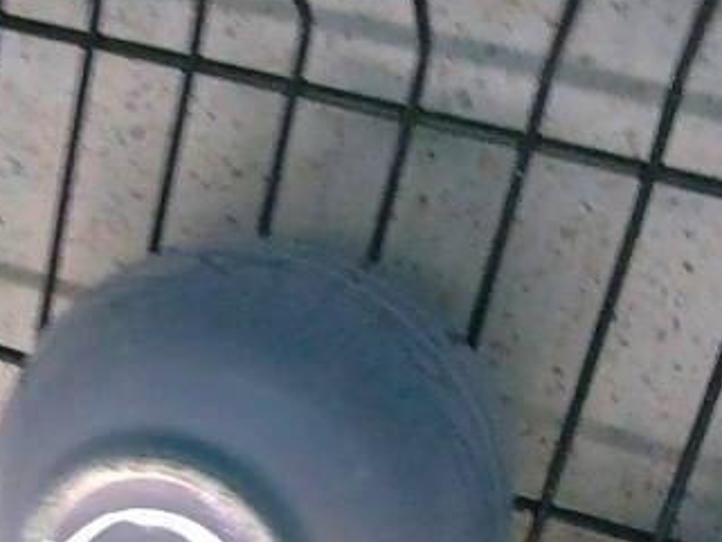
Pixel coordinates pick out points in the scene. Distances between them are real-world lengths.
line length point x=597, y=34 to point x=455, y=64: 3 centimetres
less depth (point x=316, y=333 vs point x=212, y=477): point x=212, y=477
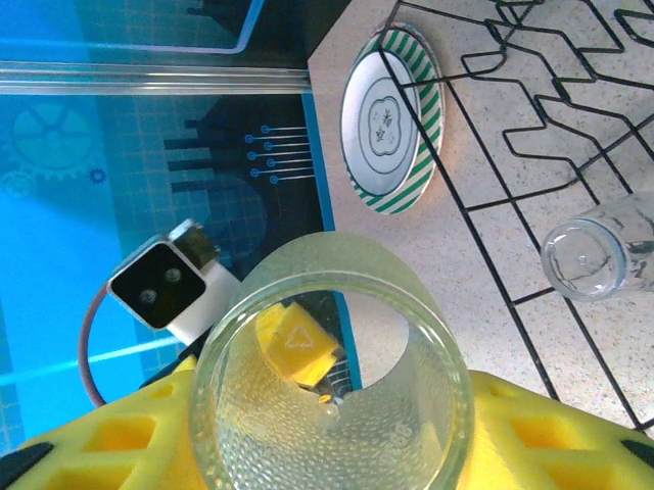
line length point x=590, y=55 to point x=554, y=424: 37 centimetres
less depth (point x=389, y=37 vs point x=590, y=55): point x=590, y=55
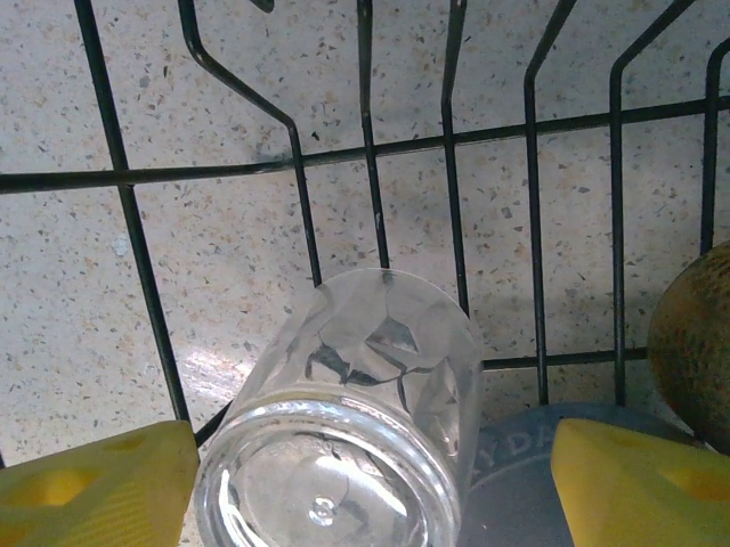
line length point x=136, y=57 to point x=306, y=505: 18 centimetres
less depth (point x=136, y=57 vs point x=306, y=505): point x=306, y=505
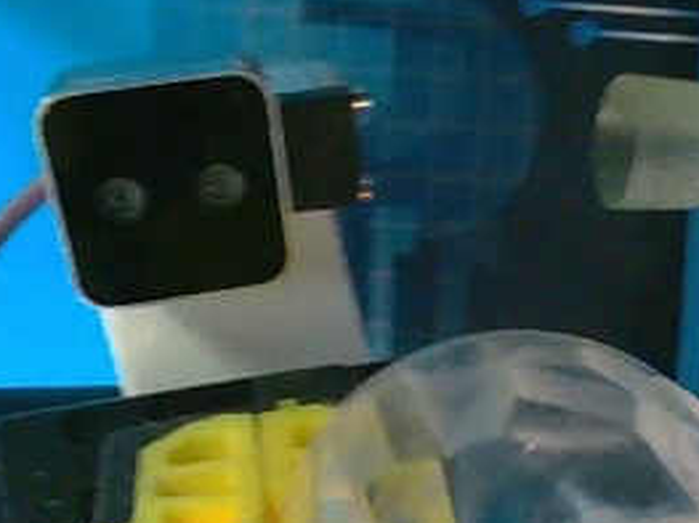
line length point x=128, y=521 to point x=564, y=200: 69 centimetres
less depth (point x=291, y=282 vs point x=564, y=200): point x=291, y=282
